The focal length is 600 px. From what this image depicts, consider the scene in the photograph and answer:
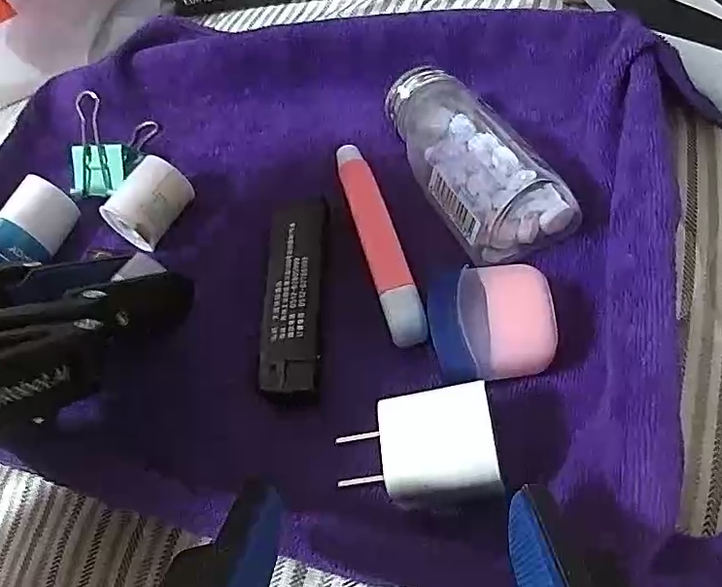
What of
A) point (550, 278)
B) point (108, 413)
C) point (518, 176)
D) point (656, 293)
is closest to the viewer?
point (656, 293)

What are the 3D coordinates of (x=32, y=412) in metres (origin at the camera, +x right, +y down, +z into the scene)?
(-0.080, 0.027, 0.128)

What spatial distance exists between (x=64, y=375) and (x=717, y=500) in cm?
17.7

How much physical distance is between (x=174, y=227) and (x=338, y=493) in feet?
0.46

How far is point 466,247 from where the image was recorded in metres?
0.19

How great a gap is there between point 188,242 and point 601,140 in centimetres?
16.7

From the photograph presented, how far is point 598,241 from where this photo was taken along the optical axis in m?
0.19

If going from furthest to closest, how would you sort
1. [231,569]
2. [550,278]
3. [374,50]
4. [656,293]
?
1. [374,50]
2. [550,278]
3. [656,293]
4. [231,569]

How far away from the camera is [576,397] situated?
0.16 meters

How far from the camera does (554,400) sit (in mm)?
163

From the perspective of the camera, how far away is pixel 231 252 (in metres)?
0.23

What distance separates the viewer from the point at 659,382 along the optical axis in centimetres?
12.6

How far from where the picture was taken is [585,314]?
0.17 metres

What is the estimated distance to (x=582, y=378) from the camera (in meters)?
0.16

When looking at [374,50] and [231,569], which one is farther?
[374,50]

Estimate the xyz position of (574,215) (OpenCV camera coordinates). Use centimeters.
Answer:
(6.8, -2.6, 18.2)

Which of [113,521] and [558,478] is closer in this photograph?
[558,478]

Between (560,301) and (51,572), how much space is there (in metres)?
0.20

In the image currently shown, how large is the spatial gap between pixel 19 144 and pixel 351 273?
0.23 metres

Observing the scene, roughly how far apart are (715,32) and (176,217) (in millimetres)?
221

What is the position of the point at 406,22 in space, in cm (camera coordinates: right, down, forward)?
(1.8, -11.4, 23.4)

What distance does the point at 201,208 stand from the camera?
9.89 inches

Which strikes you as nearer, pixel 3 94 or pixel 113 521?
pixel 113 521
